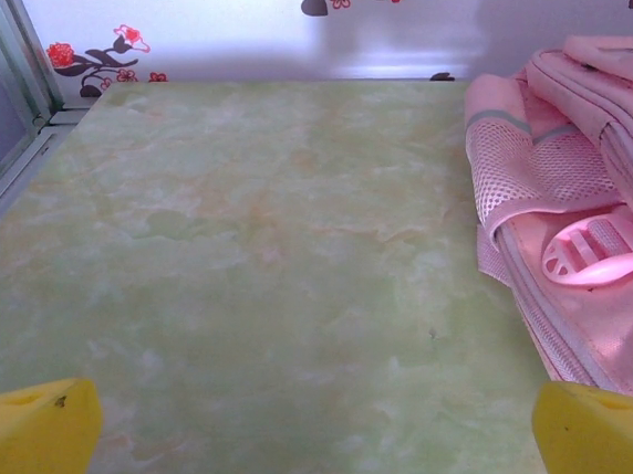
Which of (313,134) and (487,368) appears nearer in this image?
(487,368)

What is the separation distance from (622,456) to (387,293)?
0.166 metres

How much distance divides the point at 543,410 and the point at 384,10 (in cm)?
39.1

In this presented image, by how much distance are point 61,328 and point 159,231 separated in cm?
8.0

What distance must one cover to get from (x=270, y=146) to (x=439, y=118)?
148mm

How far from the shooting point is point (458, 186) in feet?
0.997

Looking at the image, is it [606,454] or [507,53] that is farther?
[507,53]

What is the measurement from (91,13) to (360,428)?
16.61 inches

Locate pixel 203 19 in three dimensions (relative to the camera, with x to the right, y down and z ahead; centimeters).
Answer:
(-10.5, -20.2, 40.0)

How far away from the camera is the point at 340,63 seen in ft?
1.405

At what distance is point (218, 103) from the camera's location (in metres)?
0.398

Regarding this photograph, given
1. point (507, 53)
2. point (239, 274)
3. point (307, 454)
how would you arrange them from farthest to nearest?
point (507, 53) > point (239, 274) > point (307, 454)

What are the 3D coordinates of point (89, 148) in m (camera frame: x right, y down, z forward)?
(-0.182, -0.071, 0.343)

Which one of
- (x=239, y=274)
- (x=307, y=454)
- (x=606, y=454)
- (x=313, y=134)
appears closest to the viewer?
(x=606, y=454)

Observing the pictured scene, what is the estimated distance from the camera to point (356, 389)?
0.196 meters

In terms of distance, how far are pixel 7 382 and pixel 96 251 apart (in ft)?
0.283

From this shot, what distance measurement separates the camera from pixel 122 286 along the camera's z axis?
0.239 m

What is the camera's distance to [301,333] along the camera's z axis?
21.7 cm

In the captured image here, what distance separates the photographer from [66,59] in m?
0.422

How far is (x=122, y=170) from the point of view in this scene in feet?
1.054

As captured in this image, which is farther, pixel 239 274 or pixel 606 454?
pixel 239 274

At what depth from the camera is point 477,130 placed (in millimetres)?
274

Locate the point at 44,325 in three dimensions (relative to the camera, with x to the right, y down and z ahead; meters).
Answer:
(-0.140, 0.046, 0.221)
